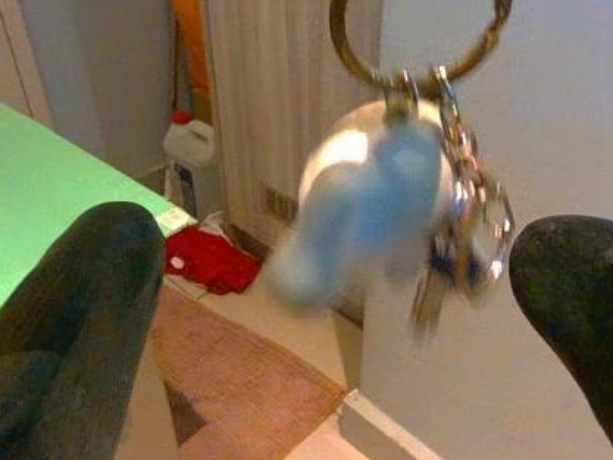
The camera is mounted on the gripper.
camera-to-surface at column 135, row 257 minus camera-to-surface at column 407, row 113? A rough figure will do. Approx. -3 cm
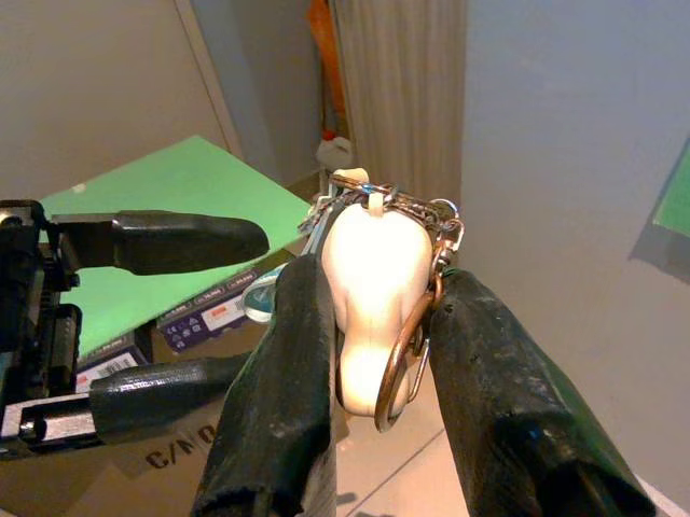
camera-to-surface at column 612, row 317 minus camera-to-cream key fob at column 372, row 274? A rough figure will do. Approx. 48 cm
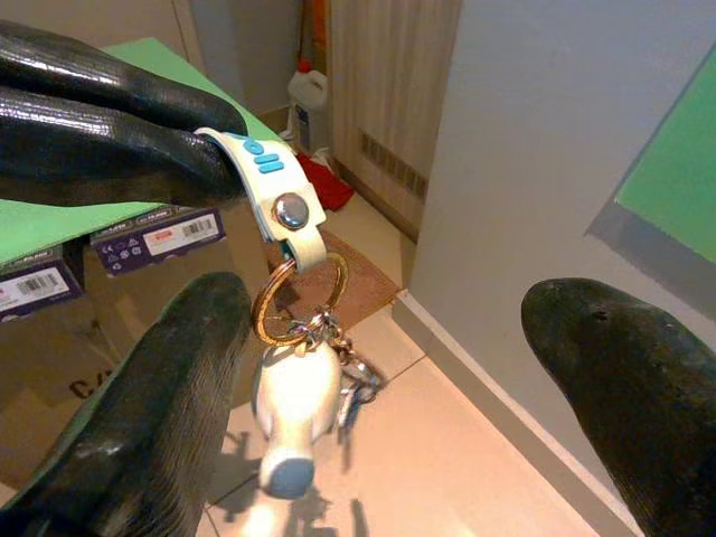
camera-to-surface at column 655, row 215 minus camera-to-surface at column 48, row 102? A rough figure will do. Approx. 35 cm
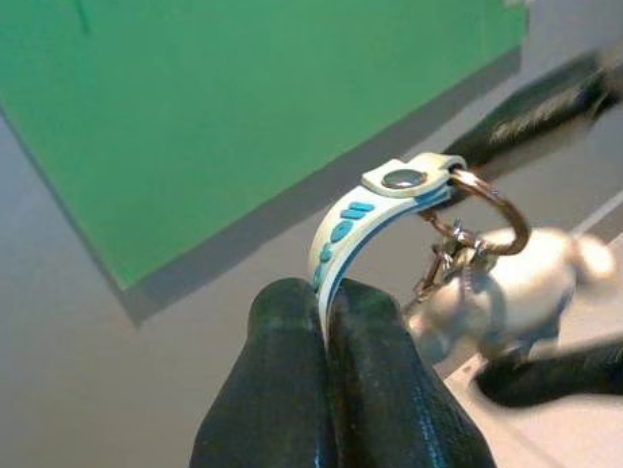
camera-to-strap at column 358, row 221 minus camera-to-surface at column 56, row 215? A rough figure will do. Approx. -39 cm
